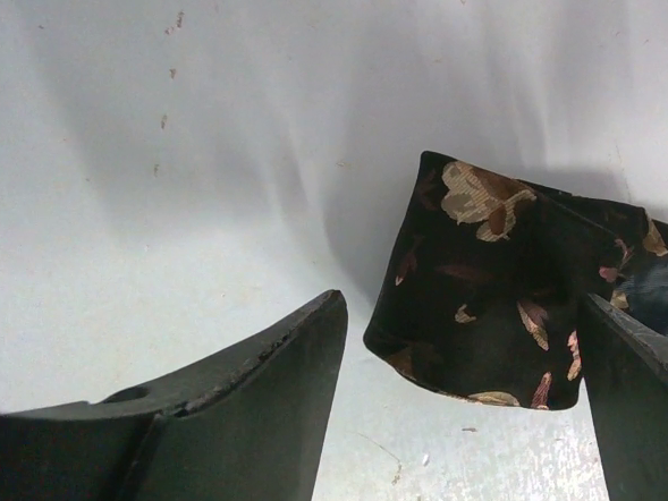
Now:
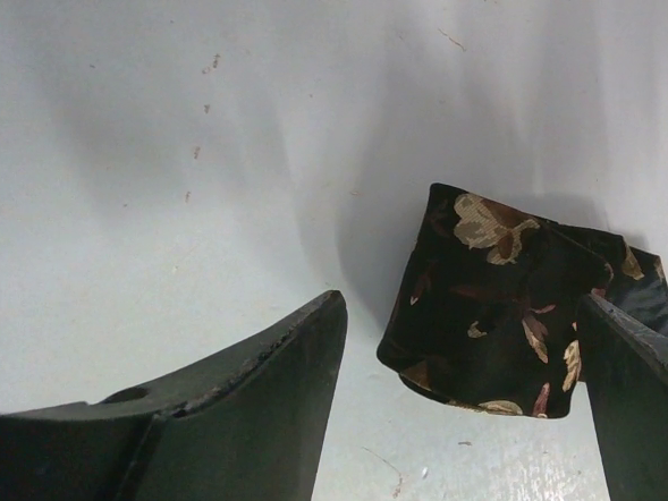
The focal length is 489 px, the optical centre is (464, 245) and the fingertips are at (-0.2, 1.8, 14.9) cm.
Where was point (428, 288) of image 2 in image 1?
[413, 267]
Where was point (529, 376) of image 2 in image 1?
[526, 365]
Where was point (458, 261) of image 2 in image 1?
[446, 237]
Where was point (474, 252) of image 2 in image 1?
[463, 227]
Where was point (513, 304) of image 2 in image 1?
[506, 285]
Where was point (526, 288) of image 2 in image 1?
[522, 268]
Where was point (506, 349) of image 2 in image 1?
[499, 336]
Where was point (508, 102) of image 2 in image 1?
[514, 60]
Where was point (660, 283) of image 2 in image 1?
out of view
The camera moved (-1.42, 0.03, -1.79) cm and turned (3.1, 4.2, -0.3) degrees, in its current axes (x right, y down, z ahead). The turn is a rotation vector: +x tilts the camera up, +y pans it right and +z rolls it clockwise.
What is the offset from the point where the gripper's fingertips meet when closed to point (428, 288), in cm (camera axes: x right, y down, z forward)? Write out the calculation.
In image 1: (413, 267)
Lens distortion: small
With the camera's turn undone = (413, 267) rotated by (-3.1, -4.2, 0.3) degrees = (376, 294)
Disparity in x = 376 − 428 = -52 px
Pixels from centre = 376 − 464 = -88 px
Depth = (focal length × move right − pixels from centre × move ahead) / disparity = (489 × (-1.42) − (-88) × (-1.79)) / (-52) = (-694.38 − 157.52) / (-52) = -851.9 / (-52) = 16.4 cm
Right of the camera = (x − centre x) × depth / focal length = (428 − 464) × 16.4 / 489 = -1.2 cm
Down from the camera = (y − centre y) × depth / focal length = (288 − 245) × 16.4 / 489 = 1.4 cm
Offset = (right, down, depth) − fingertips = (-1.2, 1.4, 16.4) − (-0.2, 1.8, 14.9) = (-1.0, -0.4, 1.5) cm
Is that point where the fingertips would close? maybe
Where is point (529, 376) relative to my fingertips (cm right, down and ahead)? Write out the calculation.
In image 1: (526, 365)
Lens distortion: small
With the camera's turn undone = (526, 365) rotated by (-3.1, -4.2, 0.3) degrees = (490, 393)
Disparity in x = 490 − 529 = -39 px
Pixels from centre = 490 − 464 = 26 px
Depth = (focal length × move right − pixels from centre × move ahead) / disparity = (489 × (-1.42) − 26 × (-1.79)) / (-39) = (-694.38 − (-46.54)) / (-39) = -647.84 / (-39) = 16.6 cm
Right of the camera = (x − centre x) × depth / focal length = (529 − 464) × 16.6 / 489 = 2.2 cm
Down from the camera = (y − centre y) × depth / focal length = (376 − 245) × 16.6 / 489 = 4.4 cm
Offset = (right, down, depth) − fingertips = (2.2, 4.4, 16.6) − (-0.2, 1.8, 14.9) = (2.4, 2.6, 1.7) cm
Is that point where the fingertips would close? no
